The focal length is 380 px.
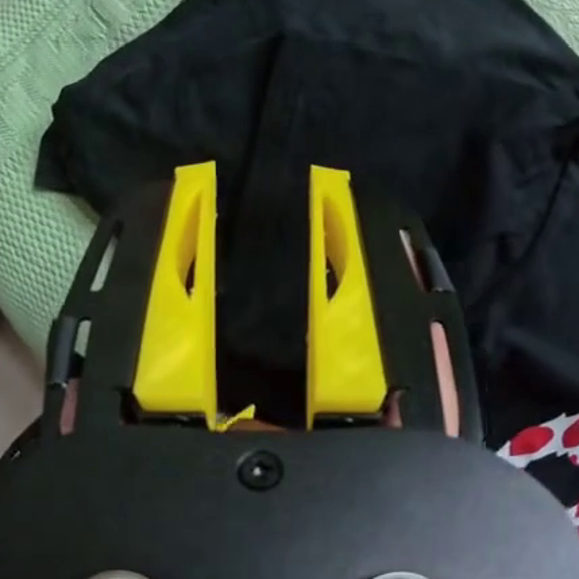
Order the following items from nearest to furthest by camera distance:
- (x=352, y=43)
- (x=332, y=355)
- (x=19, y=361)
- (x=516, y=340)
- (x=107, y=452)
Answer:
1. (x=107, y=452)
2. (x=332, y=355)
3. (x=352, y=43)
4. (x=516, y=340)
5. (x=19, y=361)

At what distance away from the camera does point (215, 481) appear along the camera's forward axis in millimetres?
53

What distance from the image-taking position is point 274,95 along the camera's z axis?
0.635 feet

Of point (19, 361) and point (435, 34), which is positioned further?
point (19, 361)

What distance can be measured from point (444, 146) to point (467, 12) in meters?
0.103

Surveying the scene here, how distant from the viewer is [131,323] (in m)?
0.075

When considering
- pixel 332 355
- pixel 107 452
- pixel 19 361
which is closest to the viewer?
pixel 107 452

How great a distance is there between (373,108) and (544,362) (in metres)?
0.200

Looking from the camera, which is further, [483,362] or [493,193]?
[483,362]

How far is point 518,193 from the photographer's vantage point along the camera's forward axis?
0.201 metres

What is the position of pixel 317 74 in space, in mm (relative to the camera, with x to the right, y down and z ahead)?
(18, -121, 192)

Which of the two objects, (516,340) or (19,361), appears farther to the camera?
(19,361)

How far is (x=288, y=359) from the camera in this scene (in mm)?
225

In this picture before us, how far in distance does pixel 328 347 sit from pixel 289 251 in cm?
14.4

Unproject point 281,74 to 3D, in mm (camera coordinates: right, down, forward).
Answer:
(-3, -120, 191)

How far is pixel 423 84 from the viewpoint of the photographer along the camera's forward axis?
0.630 ft

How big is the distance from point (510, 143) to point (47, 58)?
33.0 cm

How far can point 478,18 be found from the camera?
19.1 centimetres

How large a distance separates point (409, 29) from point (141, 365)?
23.4 cm

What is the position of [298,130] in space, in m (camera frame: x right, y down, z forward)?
(0.006, -0.088, 0.198)

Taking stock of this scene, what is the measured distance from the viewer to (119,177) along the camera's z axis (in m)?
0.210

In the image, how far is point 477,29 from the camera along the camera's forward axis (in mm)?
190

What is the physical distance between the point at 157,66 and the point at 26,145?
0.123m
